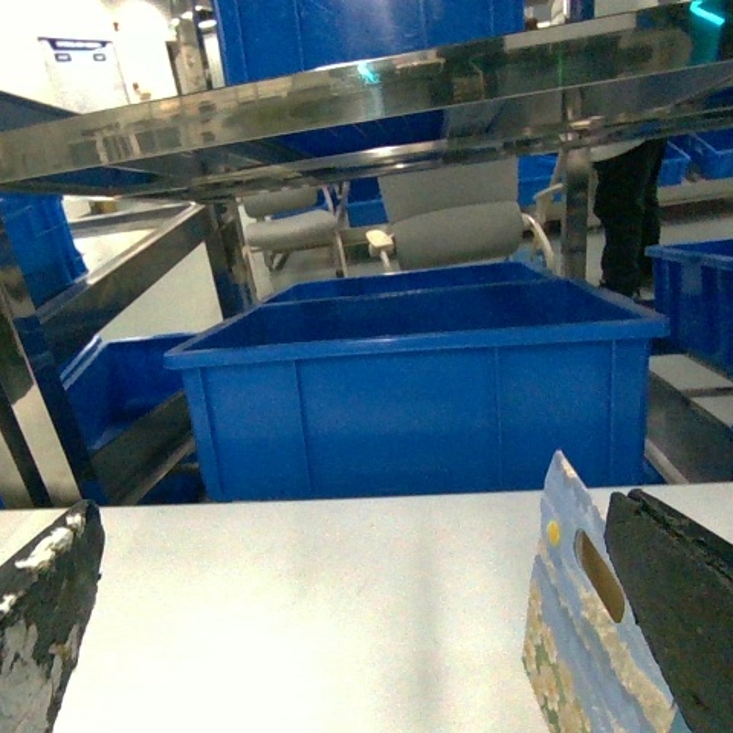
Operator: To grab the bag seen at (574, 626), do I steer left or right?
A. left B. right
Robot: B
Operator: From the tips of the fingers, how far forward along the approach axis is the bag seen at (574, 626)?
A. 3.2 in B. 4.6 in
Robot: B
